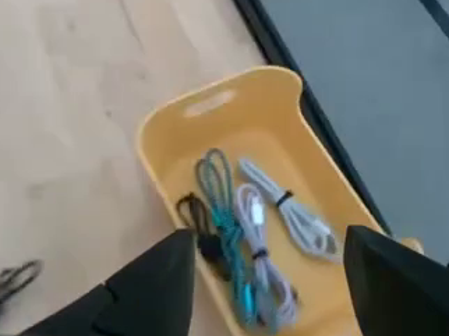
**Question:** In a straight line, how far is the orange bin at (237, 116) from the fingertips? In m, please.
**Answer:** It's 0.299 m.

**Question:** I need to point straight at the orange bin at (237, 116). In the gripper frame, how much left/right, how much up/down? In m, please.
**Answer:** It's 0.001 m left and 0.043 m down in the gripper's frame.

